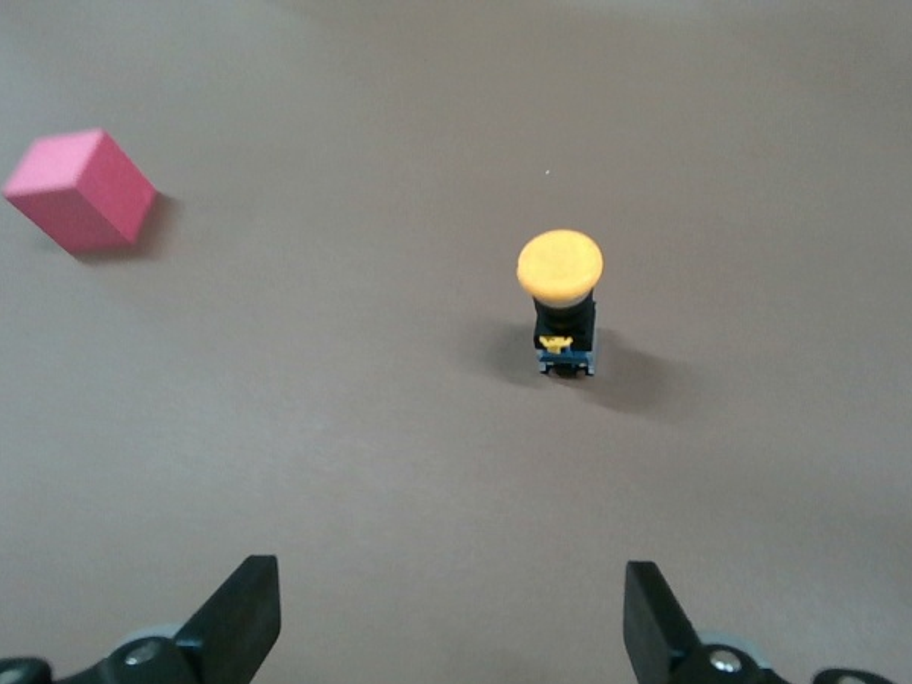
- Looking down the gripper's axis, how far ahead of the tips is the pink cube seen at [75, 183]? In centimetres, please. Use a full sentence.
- The approach-axis offset between the TCP and the pink cube seen at [75, 183] is 24.9cm.
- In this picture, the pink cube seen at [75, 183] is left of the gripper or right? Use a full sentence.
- Relative to my fingers, the pink cube seen at [75, 183] is on my left.
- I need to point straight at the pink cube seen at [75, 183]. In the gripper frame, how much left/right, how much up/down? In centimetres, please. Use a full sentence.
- In the gripper's frame, pointing the fingers straight at the pink cube seen at [75, 183] calls for a shift of 27.3cm left and 16.9cm up.
